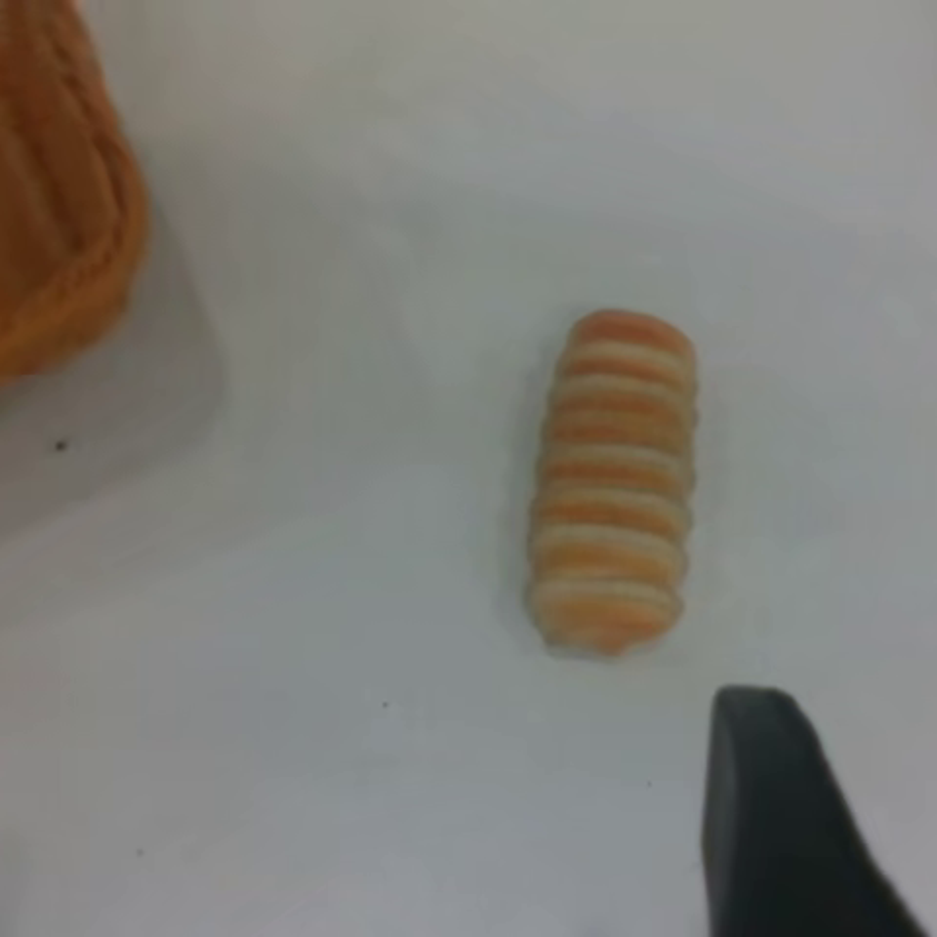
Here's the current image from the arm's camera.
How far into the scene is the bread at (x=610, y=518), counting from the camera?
About 45.4cm from the camera.

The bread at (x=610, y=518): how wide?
6.0cm or so.

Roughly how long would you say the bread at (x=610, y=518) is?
I make the bread at (x=610, y=518) about 14.2cm.

